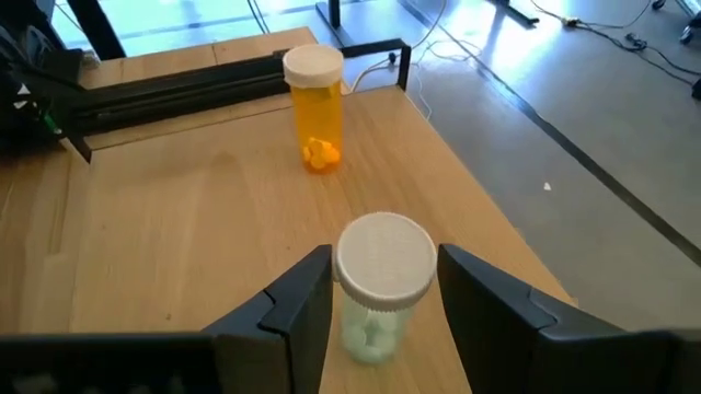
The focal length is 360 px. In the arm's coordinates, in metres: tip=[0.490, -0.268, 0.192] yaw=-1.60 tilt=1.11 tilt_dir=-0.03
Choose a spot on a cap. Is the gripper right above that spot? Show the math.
Cap: pixel (386, 251)
Where the gripper would land: (392, 257)
Error right in the picture ≈ -0.004 m
Error up in the picture ≈ -0.008 m
Picture right, in the arm's axes = (cos(yaw), sin(yaw)) = (cos(-1.60), sin(-1.60)) = (-0.029, -1.000)
Picture up, in the arm's axes = (-sin(yaw), cos(yaw)) = (1.000, -0.029)
Move = error right × picture right + error up × picture up = -0.004 × (-0.029, -1.000) + (-0.008) × (1.000, -0.029) = (-0.008, 0.004) m
New position = tip + move = (0.490, -0.268) + (-0.008, 0.004) = (0.482, -0.264) m
Length of the move = √((-0.008)² + 0.004²) = 0.009 m
Lined up (within 0.02 m)? 0.009 < 0.02, so yes
